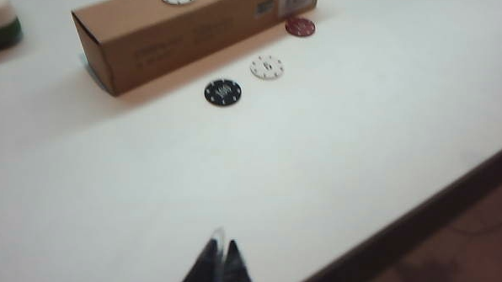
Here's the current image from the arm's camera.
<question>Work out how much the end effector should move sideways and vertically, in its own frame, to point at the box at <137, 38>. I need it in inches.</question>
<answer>left 4.2, down 1.7</answer>
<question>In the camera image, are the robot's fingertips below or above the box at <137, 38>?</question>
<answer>below</answer>
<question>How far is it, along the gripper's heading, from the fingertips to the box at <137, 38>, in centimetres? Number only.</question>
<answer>28.0</answer>
